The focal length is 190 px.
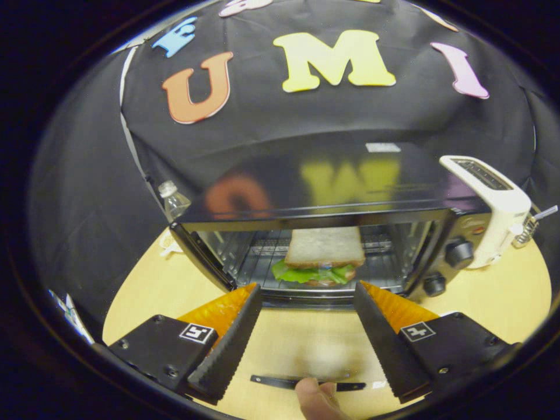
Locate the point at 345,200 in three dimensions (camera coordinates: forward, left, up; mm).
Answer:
(154, -56, 9)

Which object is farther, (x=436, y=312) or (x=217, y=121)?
(x=217, y=121)

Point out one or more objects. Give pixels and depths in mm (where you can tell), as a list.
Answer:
- white toaster (494, 198)
- sandwich (322, 256)
- electric oven (328, 192): 173 mm

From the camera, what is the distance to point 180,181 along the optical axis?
0.65 meters

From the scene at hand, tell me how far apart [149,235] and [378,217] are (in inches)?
39.77

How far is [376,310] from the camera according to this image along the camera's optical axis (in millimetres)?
87

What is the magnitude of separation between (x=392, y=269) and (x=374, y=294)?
166 mm

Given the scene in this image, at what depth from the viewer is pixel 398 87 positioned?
1.189ft

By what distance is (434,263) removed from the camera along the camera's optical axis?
0.459 feet

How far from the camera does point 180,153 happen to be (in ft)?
1.94

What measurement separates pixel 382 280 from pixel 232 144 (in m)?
0.60

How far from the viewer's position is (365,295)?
0.11 metres

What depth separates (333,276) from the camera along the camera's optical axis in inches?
9.60

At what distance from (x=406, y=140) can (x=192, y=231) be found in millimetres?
622

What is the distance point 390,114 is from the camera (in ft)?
1.39

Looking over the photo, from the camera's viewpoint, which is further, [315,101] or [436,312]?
[315,101]

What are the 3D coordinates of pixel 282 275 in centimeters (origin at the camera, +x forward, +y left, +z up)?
(26.6, -0.1, -11.0)

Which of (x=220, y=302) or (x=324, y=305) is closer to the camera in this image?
(x=220, y=302)
